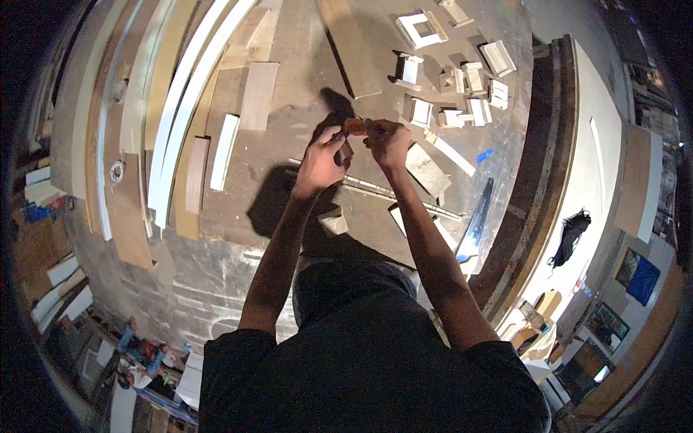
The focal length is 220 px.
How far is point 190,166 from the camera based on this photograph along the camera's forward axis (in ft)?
1.50

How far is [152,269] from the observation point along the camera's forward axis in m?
1.06

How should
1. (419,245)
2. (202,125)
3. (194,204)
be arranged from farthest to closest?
1. (194,204)
2. (202,125)
3. (419,245)

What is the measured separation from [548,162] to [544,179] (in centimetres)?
9.6

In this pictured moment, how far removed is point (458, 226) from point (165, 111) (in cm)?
89.3

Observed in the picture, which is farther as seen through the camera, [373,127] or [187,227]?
[187,227]

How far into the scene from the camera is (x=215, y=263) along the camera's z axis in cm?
128.7

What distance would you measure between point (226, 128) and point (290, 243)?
328mm

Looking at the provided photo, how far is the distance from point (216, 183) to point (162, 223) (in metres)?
0.23

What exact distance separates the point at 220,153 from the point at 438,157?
0.57 m

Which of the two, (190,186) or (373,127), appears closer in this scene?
(373,127)

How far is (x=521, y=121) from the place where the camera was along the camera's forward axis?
1.769 feet

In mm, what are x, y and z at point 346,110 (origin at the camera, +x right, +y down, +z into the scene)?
(-12, -253, 496)

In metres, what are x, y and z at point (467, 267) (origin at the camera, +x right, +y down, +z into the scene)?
(0.394, 0.176, 0.667)

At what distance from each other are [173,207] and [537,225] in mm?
1515

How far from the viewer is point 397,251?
24.83 inches

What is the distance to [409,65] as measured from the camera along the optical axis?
1.479 feet

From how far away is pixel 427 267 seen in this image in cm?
37.5

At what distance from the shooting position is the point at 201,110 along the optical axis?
0.42m

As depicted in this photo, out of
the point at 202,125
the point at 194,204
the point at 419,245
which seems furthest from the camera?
the point at 194,204

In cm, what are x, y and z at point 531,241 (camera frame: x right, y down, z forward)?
(93.5, 13.2, 87.3)

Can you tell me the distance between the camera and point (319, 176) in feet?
1.38
